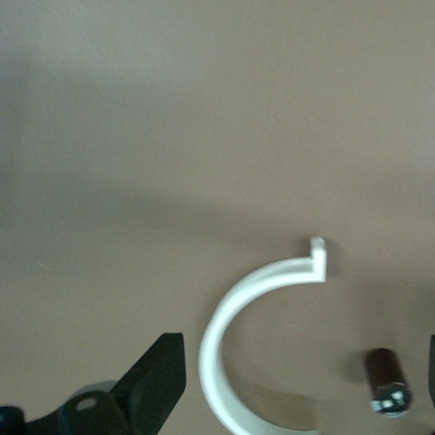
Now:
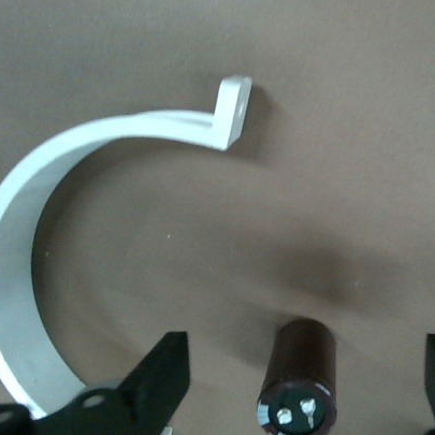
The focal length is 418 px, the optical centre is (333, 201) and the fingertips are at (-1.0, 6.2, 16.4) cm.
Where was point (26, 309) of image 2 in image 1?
[228, 390]
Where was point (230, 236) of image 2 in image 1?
[327, 318]
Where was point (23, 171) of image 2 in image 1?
[215, 323]
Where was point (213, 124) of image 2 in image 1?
[312, 270]
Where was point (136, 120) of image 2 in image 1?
[273, 278]
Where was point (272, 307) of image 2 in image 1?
[358, 348]
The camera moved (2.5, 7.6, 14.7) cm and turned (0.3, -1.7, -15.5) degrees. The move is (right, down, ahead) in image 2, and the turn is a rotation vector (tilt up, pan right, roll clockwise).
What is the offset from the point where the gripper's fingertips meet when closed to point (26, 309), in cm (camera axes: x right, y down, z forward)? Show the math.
Same point in image 1: (228, 390)
Lens distortion: small
Without the rotation = (228, 390) rotated by (-0.3, 1.7, 15.5) degrees = (194, 358)
Shift in x = 194 - 26 = 168 px
Pixels from centre = 194 - 333 = -139 px
Depth = (focal length * move right - pixels from centre * move ahead) / shift = (418 * 2.5 - (-139) * 14.7) / 168 = (1045 - (-2043.3)) / 168 = 3088.3 / 168 = 18.4 cm
Right of the camera ~ -13.7 cm
Down from the camera ~ 4.8 cm
From the fingertips = (right, down, depth) - fingertips = (-13.7, 4.8, 18.4) - (-1.0, 6.2, 16.4) = (-12.7, -1.4, 2.0) cm
If I closed now, would that point be between the fingertips? no
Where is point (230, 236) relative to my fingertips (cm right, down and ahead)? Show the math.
Same point in image 1: (327, 318)
Lens distortion: small
Without the rotation = (327, 318) rotated by (-0.3, 1.7, 15.5) degrees = (308, 316)
Shift in y = 316 - 236 = 80 px
Pixels from centre = 316 - 201 = 115 px
Depth = (focal length * move down - pixels from centre * move ahead) / shift = (418 * 7.6 - 115 * 14.7) / 80 = (3176.8 - 1690.5) / 80 = 1486.3 / 80 = 18.6 cm
Right of the camera = (x - centre x) * depth / focal length = (230 - 333) * 18.6 / 418 = -4.6 cm
Down from the camera = (y - centre y) * depth / focal length = (236 - 201) * 18.6 / 418 = 1.6 cm
From the fingertips = (right, down, depth) - fingertips = (-4.6, 1.6, 18.6) - (-1.0, 6.2, 16.4) = (-3.6, -4.6, 2.2) cm
If I closed now, would that point be between the fingertips? no
